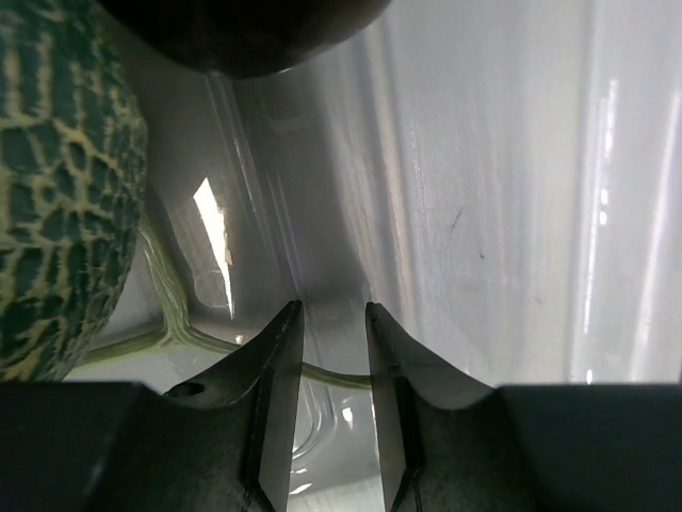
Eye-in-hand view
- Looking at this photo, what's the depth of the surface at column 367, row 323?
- Approximately 0.149 metres
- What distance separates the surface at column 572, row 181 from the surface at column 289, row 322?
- Approximately 0.111 metres
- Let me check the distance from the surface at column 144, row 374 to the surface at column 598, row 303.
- Approximately 0.182 metres
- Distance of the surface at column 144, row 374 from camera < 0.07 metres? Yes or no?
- No
